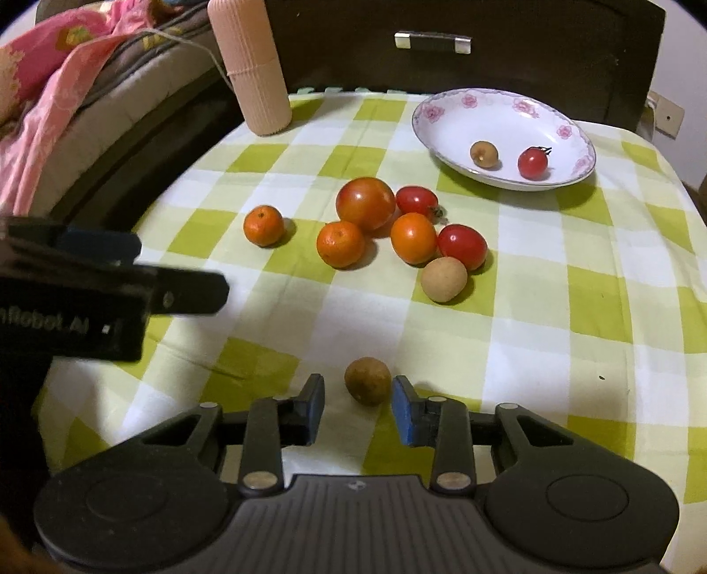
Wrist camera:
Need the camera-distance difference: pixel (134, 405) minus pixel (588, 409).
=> Pixel (134, 405) is 32mm farther back.
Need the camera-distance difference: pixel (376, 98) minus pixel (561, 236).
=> Pixel (376, 98) is 137mm farther back.
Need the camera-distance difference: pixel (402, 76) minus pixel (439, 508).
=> Pixel (402, 76) is 300mm farther back.
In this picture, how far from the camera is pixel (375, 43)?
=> It's about 318mm away.
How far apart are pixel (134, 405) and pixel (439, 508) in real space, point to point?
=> approx 228mm
